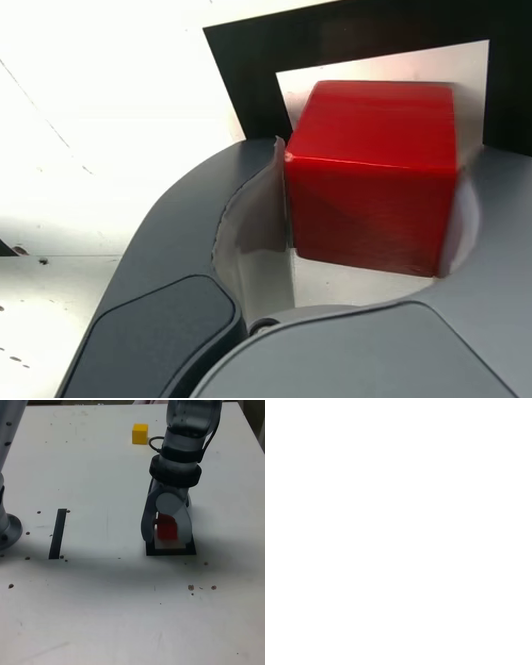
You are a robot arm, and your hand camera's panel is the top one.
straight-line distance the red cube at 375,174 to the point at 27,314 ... 12.4 in
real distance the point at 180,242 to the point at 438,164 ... 2.3 in
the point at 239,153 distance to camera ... 4.3 in
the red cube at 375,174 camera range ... 3.8 in
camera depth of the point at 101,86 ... 5.8 in
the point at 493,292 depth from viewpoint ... 2.4 in
